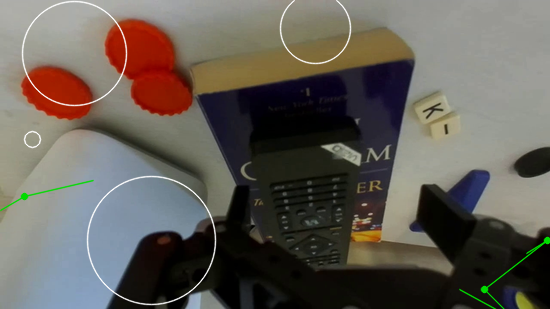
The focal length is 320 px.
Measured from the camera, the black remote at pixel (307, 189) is 7 inches away.
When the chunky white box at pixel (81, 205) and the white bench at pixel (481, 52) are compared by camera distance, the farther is the white bench.
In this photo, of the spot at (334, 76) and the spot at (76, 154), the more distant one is the spot at (76, 154).
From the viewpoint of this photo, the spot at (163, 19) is 6 inches away.
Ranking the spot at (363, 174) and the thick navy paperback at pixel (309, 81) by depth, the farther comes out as the spot at (363, 174).
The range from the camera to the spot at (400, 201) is 12 inches.
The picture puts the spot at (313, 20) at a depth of 6 inches.
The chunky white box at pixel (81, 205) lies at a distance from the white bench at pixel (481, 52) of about 9 inches.
